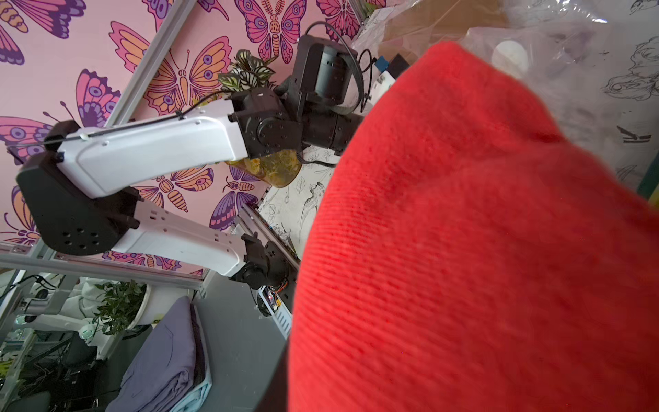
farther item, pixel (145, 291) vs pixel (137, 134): Pixel (145, 291).
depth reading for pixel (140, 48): 509 millimeters.
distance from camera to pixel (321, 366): 57 millimeters.
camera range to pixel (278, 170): 651 millimeters.
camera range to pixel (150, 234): 319 millimeters.
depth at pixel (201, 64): 584 millimeters.
